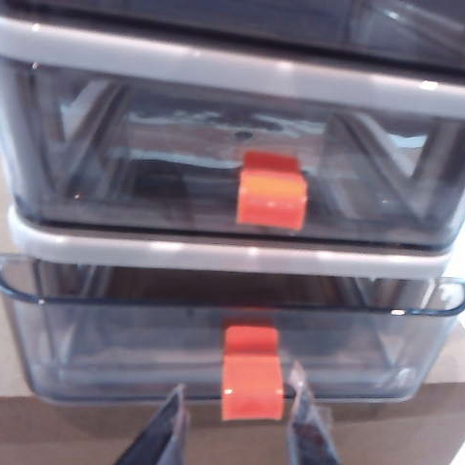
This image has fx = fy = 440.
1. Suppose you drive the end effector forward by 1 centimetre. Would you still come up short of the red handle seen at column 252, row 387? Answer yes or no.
yes
